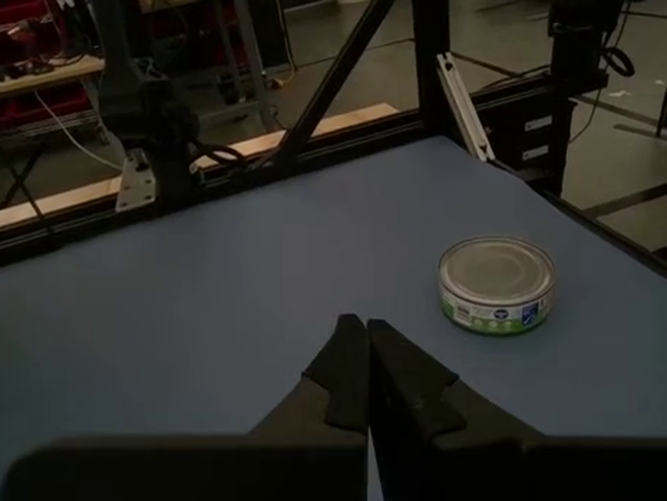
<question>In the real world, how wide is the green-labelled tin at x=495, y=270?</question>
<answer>around 3.1 in</answer>
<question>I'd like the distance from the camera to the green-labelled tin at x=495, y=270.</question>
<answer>around 13.8 in</answer>
